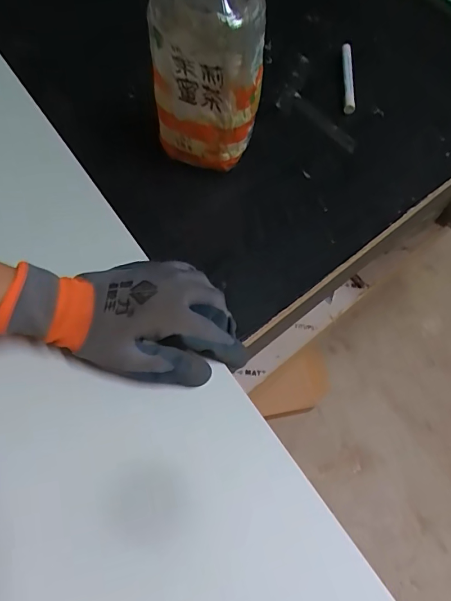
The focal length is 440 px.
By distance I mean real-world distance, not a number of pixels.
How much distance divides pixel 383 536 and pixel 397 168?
0.931 metres

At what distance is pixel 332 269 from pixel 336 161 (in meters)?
0.143

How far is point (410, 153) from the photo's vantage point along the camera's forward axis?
49.1 cm

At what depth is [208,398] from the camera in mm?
336

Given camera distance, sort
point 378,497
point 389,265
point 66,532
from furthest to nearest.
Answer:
point 378,497
point 389,265
point 66,532

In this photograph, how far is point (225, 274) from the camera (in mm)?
418

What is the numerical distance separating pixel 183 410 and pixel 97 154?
402 millimetres

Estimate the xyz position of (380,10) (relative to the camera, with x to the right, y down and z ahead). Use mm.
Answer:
(194, -362, 546)

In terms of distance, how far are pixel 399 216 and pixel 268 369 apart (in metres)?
0.468

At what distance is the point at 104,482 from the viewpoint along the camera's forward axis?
1.103 ft

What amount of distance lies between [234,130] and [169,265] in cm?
14.4

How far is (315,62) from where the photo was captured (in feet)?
1.809

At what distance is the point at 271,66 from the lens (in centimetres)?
54.7

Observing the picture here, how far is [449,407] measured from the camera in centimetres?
118.0

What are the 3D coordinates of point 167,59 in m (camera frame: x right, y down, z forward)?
(-0.049, -0.203, 0.368)

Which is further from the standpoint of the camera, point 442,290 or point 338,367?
point 442,290

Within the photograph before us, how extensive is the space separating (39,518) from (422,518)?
1.009 metres

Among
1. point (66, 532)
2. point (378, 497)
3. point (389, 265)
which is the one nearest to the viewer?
point (66, 532)

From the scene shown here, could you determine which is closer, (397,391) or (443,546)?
(443,546)

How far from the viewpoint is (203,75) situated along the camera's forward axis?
0.361 m

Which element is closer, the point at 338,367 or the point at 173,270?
the point at 173,270

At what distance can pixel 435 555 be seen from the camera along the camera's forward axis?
1.015 metres

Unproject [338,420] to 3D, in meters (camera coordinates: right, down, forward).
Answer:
(0.293, 0.311, 1.128)
